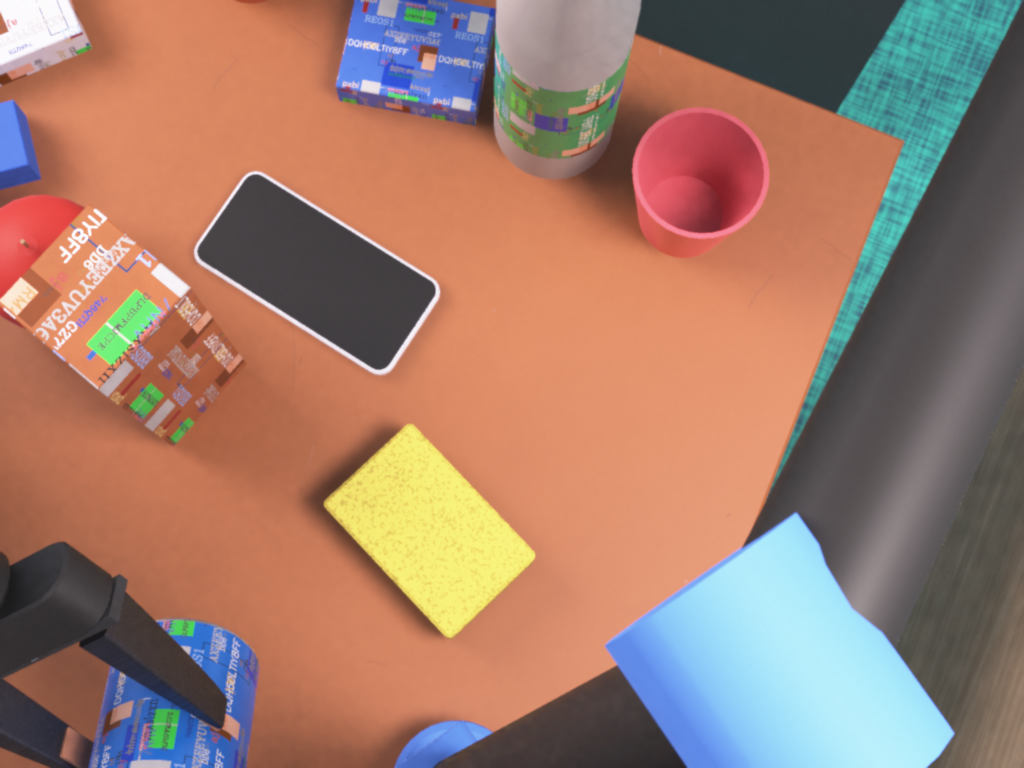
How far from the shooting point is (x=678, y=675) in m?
0.350

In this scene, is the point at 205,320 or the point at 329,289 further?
the point at 329,289

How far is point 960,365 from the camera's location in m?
0.384

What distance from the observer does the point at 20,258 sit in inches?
35.59

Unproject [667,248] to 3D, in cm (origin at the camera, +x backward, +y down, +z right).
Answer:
(-96.6, -8.4, 9.6)

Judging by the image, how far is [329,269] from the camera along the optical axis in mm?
975

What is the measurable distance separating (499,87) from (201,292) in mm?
231

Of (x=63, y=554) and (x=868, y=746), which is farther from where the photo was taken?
(x=63, y=554)

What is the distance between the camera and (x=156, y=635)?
28.02 inches

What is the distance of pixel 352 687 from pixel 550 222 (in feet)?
1.027

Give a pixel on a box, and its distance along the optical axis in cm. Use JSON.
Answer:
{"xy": [417, 57], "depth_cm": 98.3}

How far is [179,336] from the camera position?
822 millimetres

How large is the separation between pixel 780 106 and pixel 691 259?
119 millimetres

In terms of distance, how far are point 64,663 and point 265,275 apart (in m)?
0.263

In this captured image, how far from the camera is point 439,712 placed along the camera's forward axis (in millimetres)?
934

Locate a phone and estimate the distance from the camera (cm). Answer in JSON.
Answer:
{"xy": [317, 273], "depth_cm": 97.4}

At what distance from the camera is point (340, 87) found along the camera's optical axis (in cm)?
98.0

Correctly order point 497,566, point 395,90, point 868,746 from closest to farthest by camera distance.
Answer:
point 868,746, point 497,566, point 395,90

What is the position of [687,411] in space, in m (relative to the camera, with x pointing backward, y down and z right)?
(-0.971, 0.017, 0.109)
